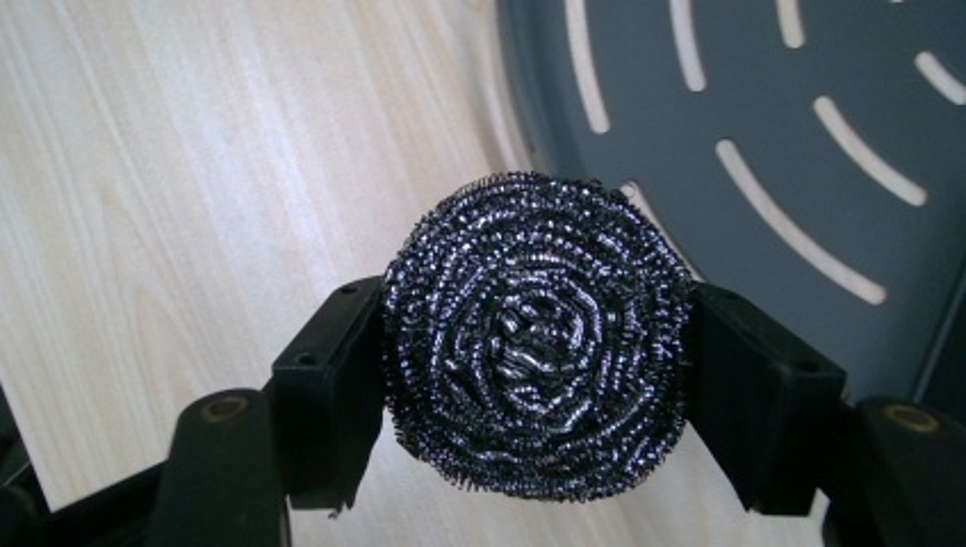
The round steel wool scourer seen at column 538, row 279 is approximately 4 centimetres in width.
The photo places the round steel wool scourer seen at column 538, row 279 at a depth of 7 centimetres.
